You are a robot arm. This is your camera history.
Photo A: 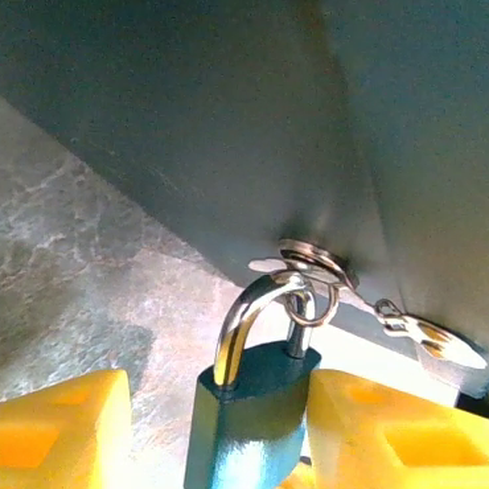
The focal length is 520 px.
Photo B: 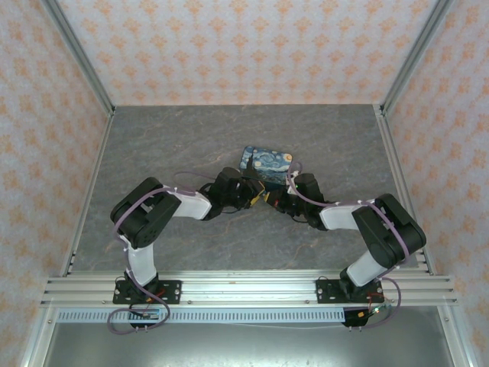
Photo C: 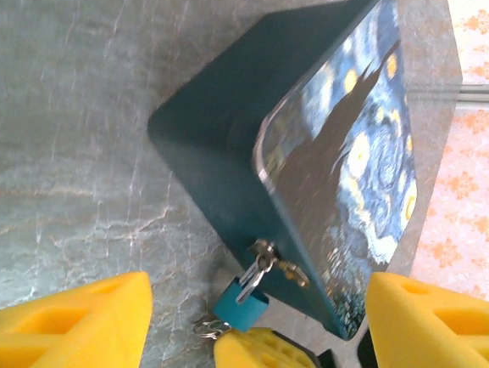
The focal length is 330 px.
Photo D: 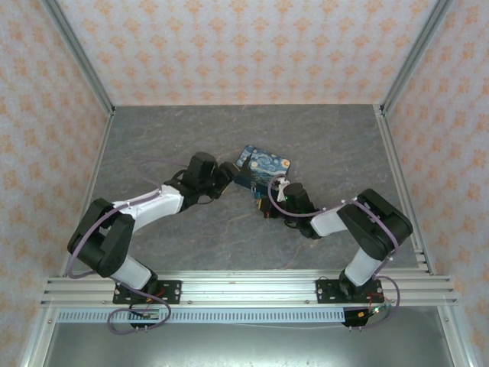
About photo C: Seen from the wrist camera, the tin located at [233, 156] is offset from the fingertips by 9 mm left.
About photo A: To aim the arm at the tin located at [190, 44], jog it 3 mm left and 64 mm up.
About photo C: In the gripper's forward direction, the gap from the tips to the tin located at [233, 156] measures 40 mm.
